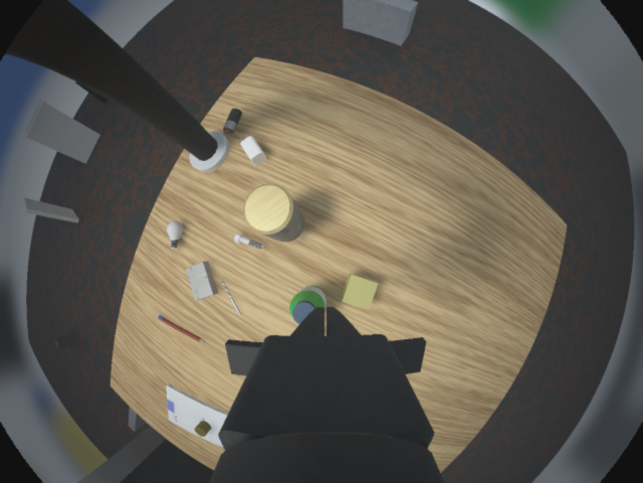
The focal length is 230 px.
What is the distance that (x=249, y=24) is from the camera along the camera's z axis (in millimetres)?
1548

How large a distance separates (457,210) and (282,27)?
2390 millimetres

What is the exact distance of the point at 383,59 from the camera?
1.415 m

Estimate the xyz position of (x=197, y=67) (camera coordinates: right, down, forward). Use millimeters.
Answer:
(-1187, -1658, 1519)

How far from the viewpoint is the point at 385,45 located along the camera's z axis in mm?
1431

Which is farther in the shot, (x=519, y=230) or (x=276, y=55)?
(x=276, y=55)

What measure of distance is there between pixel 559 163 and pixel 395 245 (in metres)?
2.464

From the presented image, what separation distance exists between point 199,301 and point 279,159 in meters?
0.315

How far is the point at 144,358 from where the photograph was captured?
0.389m

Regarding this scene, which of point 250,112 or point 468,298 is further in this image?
point 250,112

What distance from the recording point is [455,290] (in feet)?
1.212

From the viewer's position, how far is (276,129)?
1.358 ft

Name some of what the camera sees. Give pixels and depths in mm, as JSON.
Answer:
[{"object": "cube", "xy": [359, 291], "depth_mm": 337}, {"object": "plug", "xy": [253, 150], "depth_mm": 374}, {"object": "box", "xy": [201, 281], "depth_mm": 375}, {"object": "bottle", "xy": [305, 305], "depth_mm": 276}, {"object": "can", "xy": [273, 213], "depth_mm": 274}, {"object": "bulb", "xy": [174, 232], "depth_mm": 378}]

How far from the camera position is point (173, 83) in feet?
4.995

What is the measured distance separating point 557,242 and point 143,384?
112.3cm

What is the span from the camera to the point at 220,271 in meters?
0.396

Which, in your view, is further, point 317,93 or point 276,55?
point 276,55

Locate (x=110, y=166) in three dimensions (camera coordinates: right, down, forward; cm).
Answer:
(-209.0, -74.0, 148.8)
